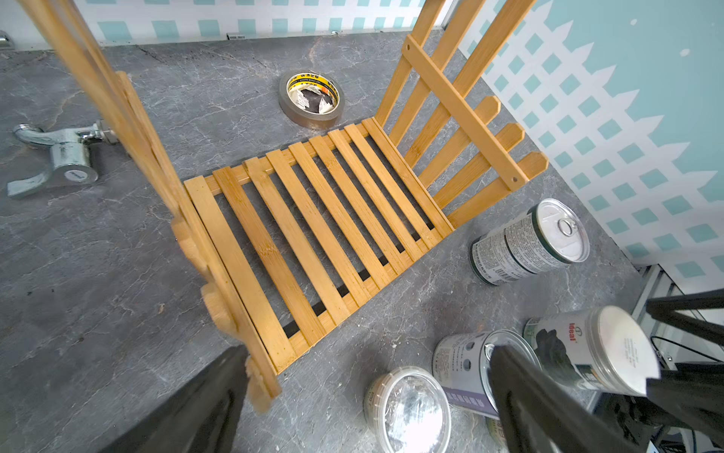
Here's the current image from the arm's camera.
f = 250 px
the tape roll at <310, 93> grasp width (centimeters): 9.7
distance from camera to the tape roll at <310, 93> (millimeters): 401
